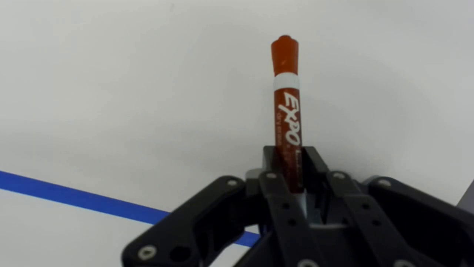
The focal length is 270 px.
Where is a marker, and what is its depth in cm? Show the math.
Location: (285, 81)
Edges: (275, 114), (300, 113)
Span in the image = √((300 - 275)² + (114 - 113)²) = 25 px
Real span ≈ 1.5 cm
Depth = focal length · real span / span in the image = 270 · 1.5 / 25 = 16.2 cm
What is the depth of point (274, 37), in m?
0.286
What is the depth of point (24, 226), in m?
0.337
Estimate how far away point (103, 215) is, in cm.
34.1
